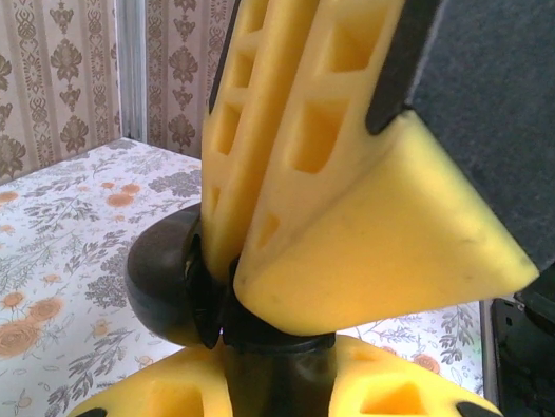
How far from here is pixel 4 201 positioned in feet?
1.932

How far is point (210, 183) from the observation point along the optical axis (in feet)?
0.265

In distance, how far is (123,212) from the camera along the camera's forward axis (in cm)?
60.4

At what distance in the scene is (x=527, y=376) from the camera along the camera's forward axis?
0.420 meters

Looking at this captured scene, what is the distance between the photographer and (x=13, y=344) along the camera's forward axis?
1.245 feet

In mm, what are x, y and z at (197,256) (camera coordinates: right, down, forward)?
(-15, 9, 76)

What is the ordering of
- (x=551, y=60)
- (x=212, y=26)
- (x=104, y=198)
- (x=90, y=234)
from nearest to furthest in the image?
(x=551, y=60) → (x=90, y=234) → (x=104, y=198) → (x=212, y=26)

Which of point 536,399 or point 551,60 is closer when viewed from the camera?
point 551,60

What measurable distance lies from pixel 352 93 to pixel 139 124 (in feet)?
3.026

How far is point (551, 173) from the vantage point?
1.94 inches

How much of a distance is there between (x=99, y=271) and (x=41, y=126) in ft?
1.216

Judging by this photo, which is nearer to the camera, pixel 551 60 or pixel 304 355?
pixel 551 60

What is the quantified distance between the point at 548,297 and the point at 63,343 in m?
0.455

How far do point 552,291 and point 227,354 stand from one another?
15.78 inches

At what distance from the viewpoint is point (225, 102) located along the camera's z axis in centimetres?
8.2

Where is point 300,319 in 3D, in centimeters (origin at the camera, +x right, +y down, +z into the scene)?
(0.3, 1.7, 6.3)

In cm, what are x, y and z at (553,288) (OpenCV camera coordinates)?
(25.0, 7.3, 37.2)

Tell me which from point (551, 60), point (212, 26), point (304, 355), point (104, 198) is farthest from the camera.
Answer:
point (212, 26)

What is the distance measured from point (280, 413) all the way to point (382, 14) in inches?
2.56

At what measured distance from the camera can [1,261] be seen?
47.6cm

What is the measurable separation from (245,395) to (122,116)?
2.967ft

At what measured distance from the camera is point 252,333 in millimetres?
68
